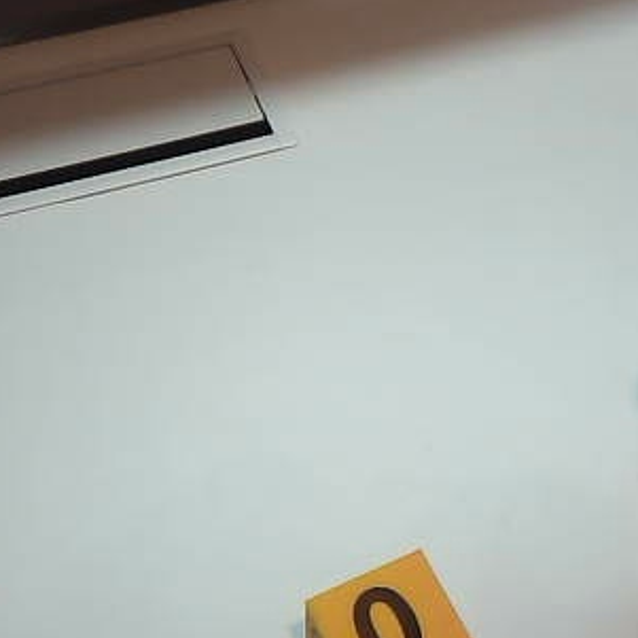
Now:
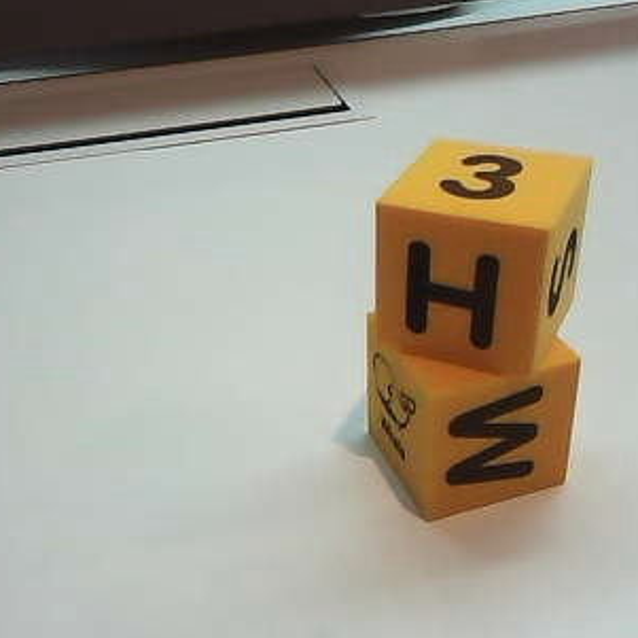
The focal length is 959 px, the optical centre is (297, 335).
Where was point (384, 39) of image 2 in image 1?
out of view
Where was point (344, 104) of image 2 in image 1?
[266, 121]
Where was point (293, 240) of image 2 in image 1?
[227, 361]
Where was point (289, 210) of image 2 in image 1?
[220, 311]
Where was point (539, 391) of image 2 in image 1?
out of view
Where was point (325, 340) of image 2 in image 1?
[265, 515]
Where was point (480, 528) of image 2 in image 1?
out of view
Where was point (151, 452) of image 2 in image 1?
out of view
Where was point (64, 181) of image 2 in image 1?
out of view
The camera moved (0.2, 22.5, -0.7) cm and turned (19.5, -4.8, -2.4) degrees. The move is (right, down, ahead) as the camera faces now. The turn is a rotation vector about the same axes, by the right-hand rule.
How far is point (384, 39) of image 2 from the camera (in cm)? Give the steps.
In image 1: out of view, so can't triangulate
Estimated depth ≈ 73.8 cm
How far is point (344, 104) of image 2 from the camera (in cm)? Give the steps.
In image 1: (266, 121)
Lens distortion: small
Without the rotation = (266, 121) rotated by (-19.5, 4.8, 2.4) degrees = (349, 452)
Shift in y = 452 − 104 = 348 px
Pixels from centre = 452 − 335 = 117 px
Depth = (focal length × move down − pixels from centre × move ahead) / shift = (959 × 22.5 − 117 × (-0.7)) / 348 = (21577.5 − (-81.9)) / 348 = 21659.4 / 348 = 62.2 cm
